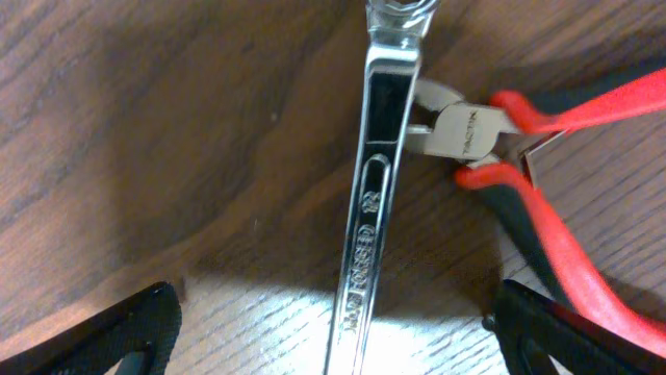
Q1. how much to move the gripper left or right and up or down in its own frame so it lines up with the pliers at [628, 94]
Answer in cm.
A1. Right: 7.3 centimetres; up: 5.7 centimetres.

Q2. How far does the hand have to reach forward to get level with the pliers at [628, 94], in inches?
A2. Approx. 0.5 inches.

